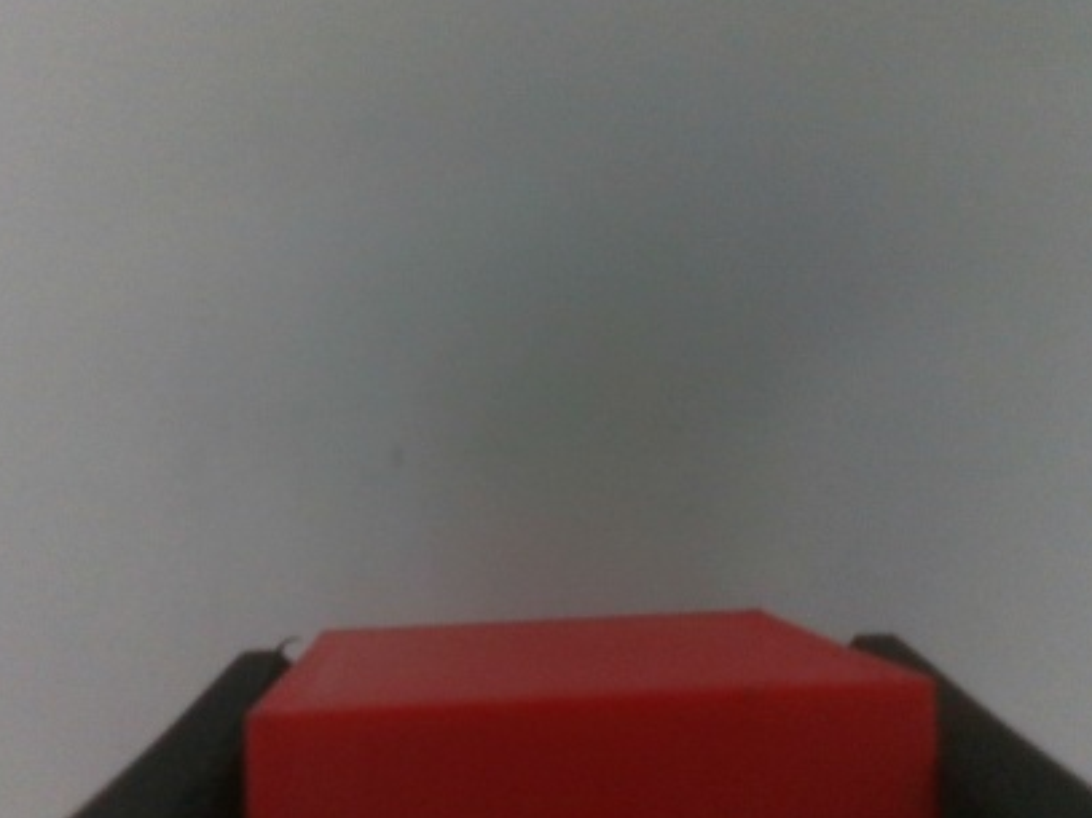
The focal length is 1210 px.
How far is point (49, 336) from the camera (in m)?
0.174
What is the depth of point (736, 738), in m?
0.096
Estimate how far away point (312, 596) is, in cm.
17.8
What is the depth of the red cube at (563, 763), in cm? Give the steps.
Actual size ≈ 5.3 cm
Opposite edges: (248, 763), (935, 763)
Apparent size = 935 - 248 = 687 px
Distance = focal length * actual size / apparent size = 1210 * 5.3 / 687 = 9.3 cm
